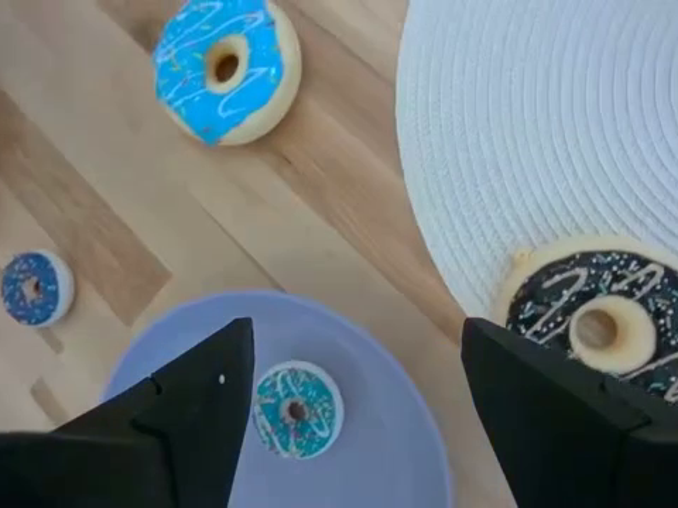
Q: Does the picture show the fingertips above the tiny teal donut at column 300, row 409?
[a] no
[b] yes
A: b
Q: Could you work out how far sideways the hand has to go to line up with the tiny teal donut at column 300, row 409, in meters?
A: Left by 0.019 m.
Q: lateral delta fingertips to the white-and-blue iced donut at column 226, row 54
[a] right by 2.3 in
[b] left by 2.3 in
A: b
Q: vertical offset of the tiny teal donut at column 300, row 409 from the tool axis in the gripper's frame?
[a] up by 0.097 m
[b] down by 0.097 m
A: b
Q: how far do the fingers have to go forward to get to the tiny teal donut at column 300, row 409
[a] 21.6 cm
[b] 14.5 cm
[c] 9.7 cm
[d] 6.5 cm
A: c
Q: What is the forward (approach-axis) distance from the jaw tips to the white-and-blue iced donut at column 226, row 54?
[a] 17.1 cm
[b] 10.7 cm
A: a
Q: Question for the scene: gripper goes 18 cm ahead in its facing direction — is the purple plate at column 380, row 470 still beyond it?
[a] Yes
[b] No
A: b
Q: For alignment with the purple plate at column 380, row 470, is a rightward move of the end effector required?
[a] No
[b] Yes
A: b
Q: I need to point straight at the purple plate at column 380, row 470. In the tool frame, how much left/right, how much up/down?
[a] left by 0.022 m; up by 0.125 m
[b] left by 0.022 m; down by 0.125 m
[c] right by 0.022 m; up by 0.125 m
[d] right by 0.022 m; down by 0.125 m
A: d
